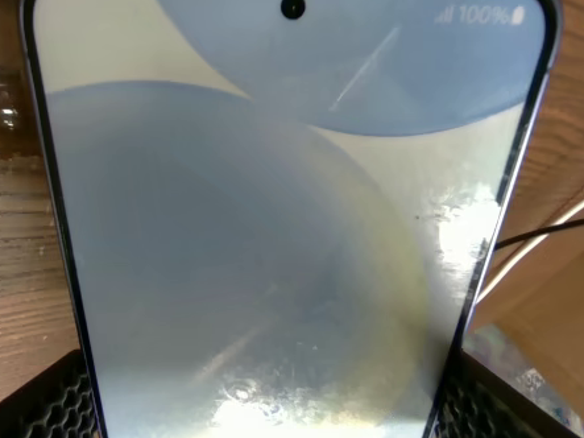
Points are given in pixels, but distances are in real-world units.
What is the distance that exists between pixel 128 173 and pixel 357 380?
0.061m

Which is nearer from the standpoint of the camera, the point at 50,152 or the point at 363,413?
the point at 50,152

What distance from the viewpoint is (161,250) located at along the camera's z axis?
0.072 meters

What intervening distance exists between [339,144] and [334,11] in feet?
0.062

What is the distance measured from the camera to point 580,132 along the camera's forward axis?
274 mm

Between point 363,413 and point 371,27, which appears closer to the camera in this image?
point 371,27

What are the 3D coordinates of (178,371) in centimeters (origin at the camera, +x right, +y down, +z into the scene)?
(-2.3, 3.1, 8.4)

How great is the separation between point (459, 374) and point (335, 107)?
0.058m

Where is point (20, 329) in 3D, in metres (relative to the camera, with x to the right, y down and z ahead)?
(-0.085, 0.035, 0.127)

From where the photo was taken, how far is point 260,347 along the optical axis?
8.3cm

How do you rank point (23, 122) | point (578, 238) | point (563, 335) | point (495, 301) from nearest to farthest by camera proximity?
point (23, 122), point (578, 238), point (495, 301), point (563, 335)

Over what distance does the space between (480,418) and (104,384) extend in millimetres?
71

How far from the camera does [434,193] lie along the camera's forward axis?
7.3 cm

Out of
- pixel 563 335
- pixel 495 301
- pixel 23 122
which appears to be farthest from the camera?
pixel 563 335

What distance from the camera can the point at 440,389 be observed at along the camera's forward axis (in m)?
0.092

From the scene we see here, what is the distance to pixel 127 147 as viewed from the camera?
64 mm

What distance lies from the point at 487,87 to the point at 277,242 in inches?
1.59

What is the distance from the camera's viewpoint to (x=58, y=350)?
0.145m

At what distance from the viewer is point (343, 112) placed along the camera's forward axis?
0.218 feet

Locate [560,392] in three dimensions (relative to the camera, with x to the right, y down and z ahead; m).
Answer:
(0.497, 0.322, 0.829)

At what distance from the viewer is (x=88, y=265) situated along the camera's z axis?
0.072m

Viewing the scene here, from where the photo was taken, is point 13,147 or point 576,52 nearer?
point 13,147

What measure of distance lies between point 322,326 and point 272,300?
0.45 inches
